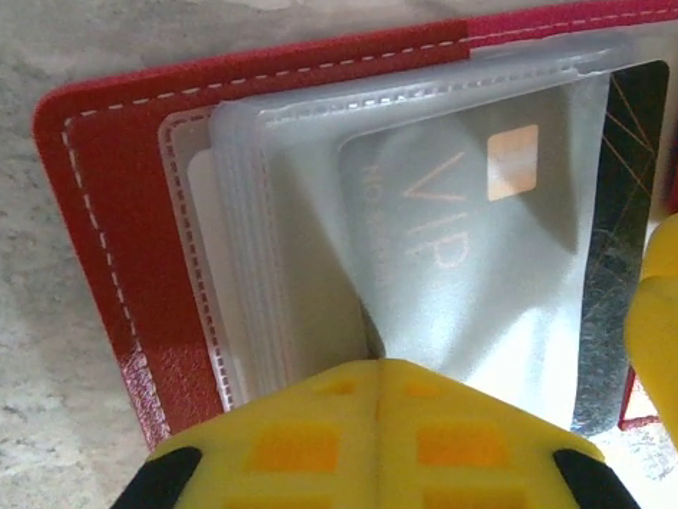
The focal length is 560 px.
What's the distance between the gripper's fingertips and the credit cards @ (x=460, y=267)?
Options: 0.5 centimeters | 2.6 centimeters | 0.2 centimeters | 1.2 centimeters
2.6 centimeters
